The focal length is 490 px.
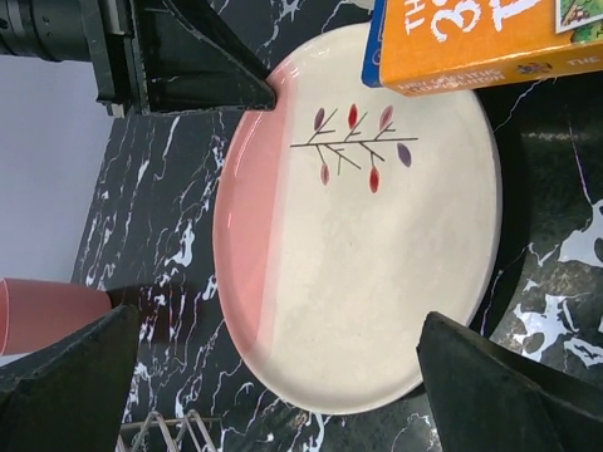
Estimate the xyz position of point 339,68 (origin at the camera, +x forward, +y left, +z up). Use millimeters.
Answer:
(280, -21, 87)

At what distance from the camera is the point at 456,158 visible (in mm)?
220

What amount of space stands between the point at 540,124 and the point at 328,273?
4.94 inches

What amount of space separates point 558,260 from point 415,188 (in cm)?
7.0

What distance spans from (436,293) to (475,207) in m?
0.041

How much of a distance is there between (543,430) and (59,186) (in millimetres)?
667

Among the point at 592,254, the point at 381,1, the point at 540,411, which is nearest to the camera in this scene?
the point at 540,411

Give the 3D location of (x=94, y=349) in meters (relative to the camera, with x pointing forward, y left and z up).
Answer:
(0.112, 0.049, -0.029)

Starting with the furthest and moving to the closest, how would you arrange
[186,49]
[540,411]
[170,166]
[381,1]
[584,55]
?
1. [170,166]
2. [186,49]
3. [381,1]
4. [584,55]
5. [540,411]

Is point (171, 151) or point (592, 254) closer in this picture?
point (592, 254)

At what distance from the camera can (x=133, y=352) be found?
0.465ft

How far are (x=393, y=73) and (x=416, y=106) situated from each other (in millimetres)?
55

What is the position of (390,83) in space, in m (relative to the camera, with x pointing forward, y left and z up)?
(0.191, -0.033, 0.054)

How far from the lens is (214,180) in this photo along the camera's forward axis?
38.6 centimetres

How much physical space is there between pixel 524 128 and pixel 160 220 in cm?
33.3

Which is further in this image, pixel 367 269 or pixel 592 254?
pixel 367 269

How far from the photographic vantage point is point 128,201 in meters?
0.513

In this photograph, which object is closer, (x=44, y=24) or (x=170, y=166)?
(x=44, y=24)

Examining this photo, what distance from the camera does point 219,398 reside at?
0.356 meters

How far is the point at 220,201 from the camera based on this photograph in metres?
0.348

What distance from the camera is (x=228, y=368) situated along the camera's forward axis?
351 millimetres

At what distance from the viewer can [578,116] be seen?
193 millimetres

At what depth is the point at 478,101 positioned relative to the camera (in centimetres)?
20.7
